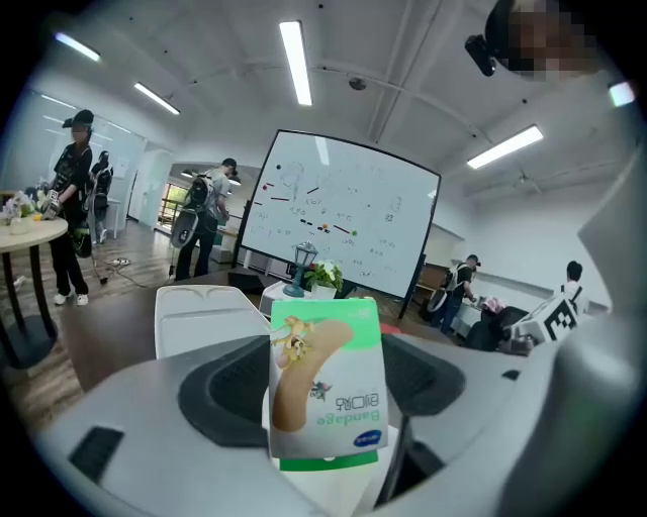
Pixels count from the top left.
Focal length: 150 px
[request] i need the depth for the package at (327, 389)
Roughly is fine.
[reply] 0.07 m
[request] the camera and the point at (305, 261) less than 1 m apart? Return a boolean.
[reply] true
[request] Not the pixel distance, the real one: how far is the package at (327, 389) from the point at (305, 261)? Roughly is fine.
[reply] 0.42 m
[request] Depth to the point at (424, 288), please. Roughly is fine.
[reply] 3.77 m
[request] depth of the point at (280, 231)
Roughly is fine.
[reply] 0.95 m
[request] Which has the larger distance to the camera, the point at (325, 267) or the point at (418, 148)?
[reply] the point at (418, 148)
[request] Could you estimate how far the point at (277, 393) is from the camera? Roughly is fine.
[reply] 0.07 m
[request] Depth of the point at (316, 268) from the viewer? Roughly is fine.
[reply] 0.48 m
